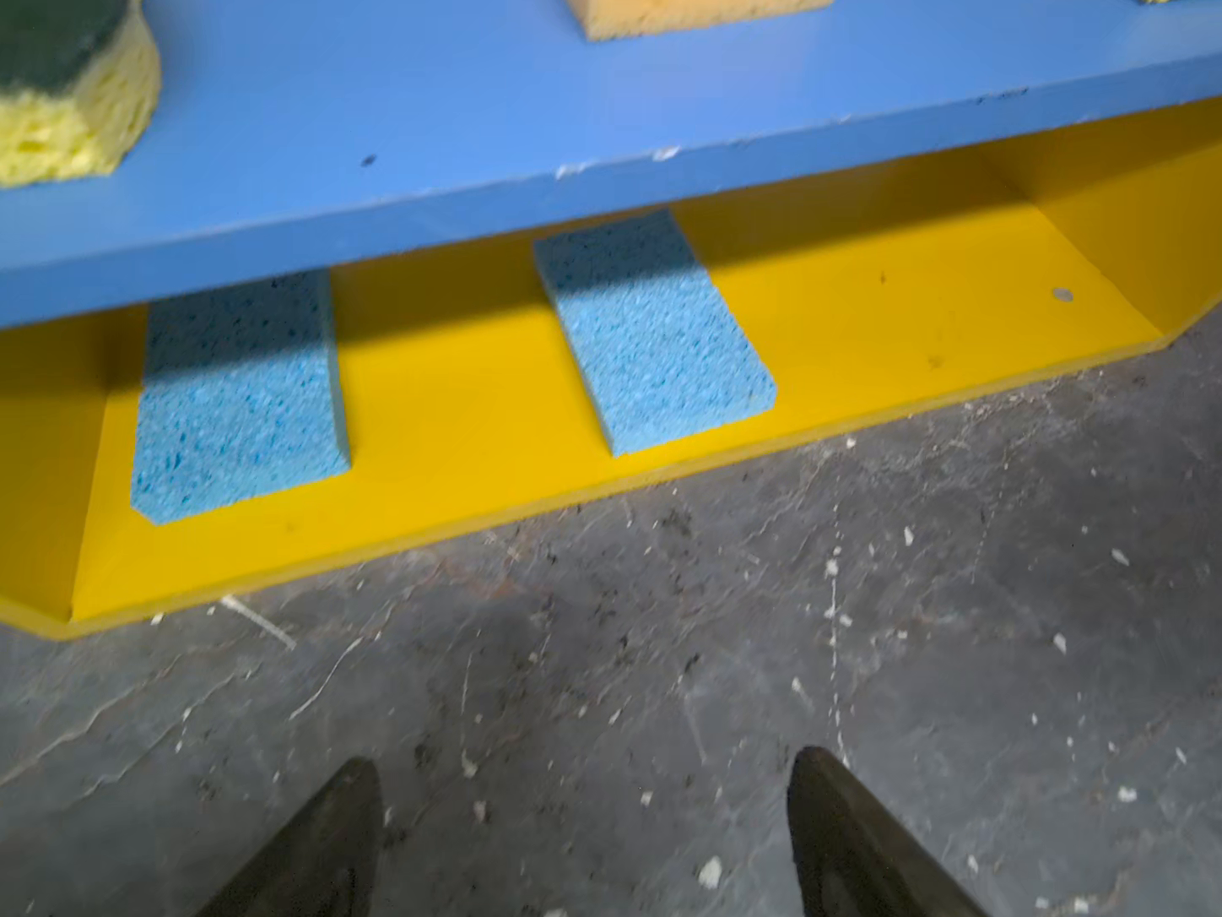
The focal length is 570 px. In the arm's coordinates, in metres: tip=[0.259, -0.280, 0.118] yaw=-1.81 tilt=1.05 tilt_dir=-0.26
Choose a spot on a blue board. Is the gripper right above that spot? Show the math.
Blue board: at (392, 120)
Spot straight below the gripper: (573, 832)
Error right in the image ≈ -0.046 m
Error up in the image ≈ 0.125 m
Image right, in the arm's axes = (cos(yaw), sin(yaw)) = (cos(-1.81), sin(-1.81)) = (-0.237, -0.972)
Image up, in the arm's axes = (-sin(yaw), cos(yaw)) = (0.972, -0.237)
Move = error right × image right + error up × image up = -0.046 × (-0.237, -0.972) + 0.125 × (0.972, -0.237) = (0.132, 0.015) m
Target = tip + move = (0.259, -0.280) + (0.132, 0.015) = (0.391, -0.265) m
Length of the move = √(0.132² + 0.015²) = 0.133 m
Lined up (within 0.02 m)? 0.133 ≥ 0.02, so no
